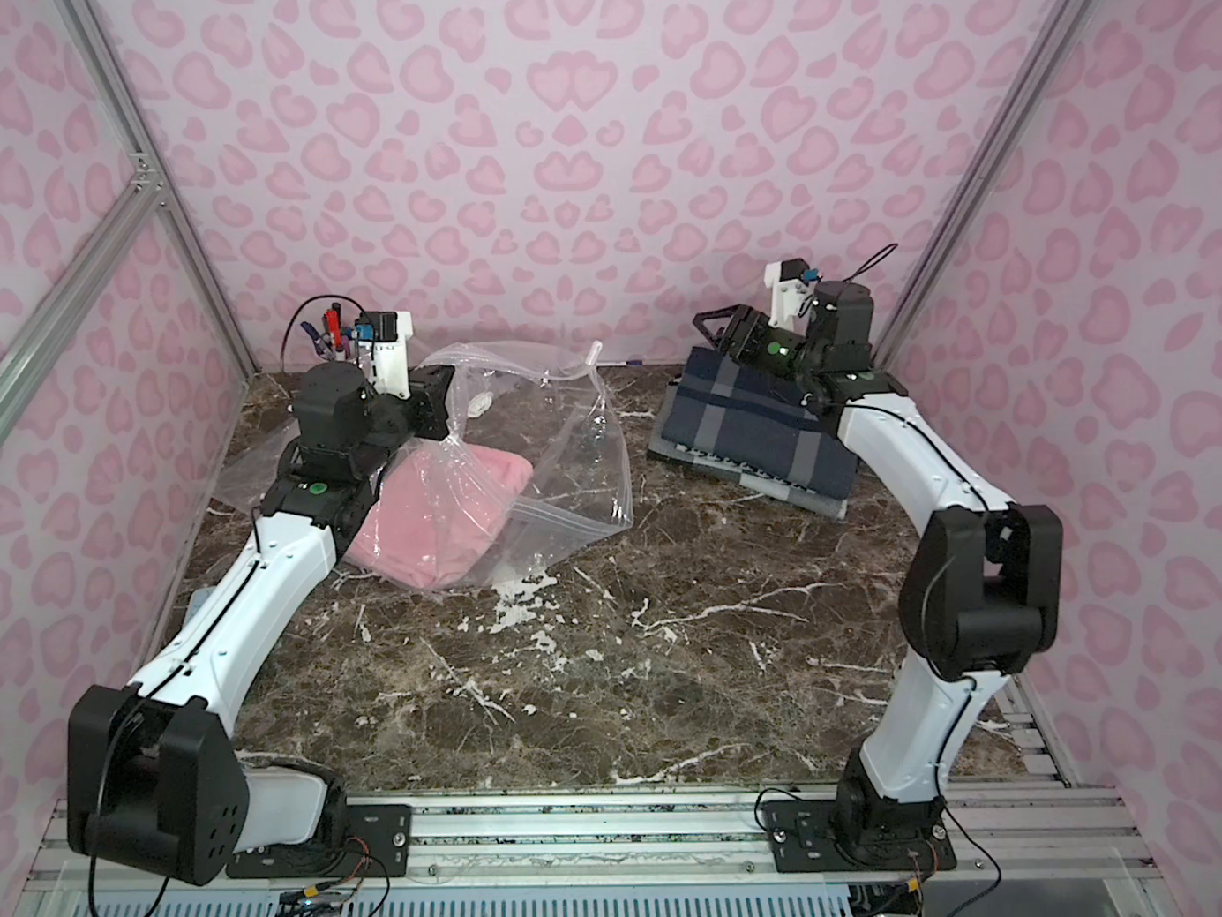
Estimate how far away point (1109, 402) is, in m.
0.800
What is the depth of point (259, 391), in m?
1.202
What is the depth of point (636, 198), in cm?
102.3
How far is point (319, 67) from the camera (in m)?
0.876
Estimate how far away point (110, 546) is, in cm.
89.5
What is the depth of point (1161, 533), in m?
0.732
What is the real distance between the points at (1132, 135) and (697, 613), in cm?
77.4
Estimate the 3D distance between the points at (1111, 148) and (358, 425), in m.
0.929
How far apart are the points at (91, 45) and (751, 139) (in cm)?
87.3
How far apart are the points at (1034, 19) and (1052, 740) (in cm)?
91.9
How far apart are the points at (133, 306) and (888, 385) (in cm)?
98.6
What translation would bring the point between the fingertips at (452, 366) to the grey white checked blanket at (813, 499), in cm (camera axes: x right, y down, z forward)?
53.0, 18.6, 23.4
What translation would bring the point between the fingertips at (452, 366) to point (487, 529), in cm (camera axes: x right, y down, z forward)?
4.5, 18.5, -4.8
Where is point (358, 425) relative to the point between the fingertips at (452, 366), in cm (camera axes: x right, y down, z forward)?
-6.6, 6.9, -17.2
